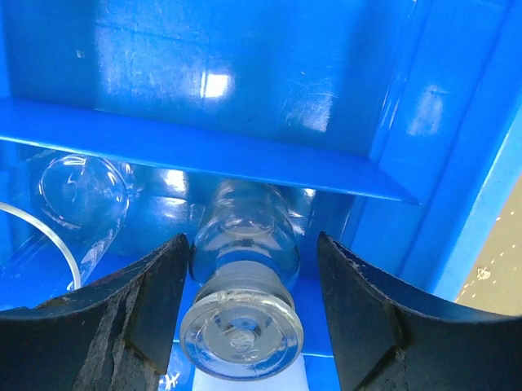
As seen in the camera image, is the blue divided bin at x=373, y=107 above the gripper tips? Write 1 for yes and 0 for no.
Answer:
1
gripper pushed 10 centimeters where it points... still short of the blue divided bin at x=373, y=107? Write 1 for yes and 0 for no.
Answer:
0
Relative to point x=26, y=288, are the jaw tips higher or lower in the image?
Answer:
higher
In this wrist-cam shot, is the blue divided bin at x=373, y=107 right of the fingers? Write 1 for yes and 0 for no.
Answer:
1
